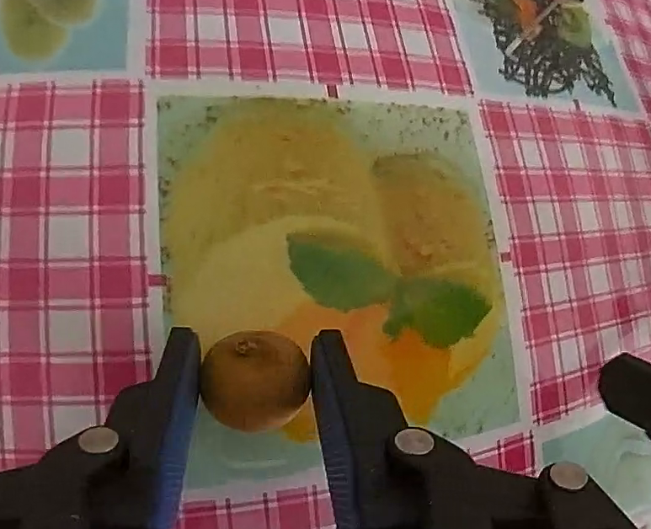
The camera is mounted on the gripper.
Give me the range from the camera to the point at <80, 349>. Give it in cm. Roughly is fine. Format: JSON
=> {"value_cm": 12}
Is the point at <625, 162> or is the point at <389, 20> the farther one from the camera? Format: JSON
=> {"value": "point at <625, 162>"}
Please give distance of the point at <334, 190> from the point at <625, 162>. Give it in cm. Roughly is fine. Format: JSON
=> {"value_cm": 15}
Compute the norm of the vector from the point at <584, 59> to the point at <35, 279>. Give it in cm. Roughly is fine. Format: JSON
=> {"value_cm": 25}
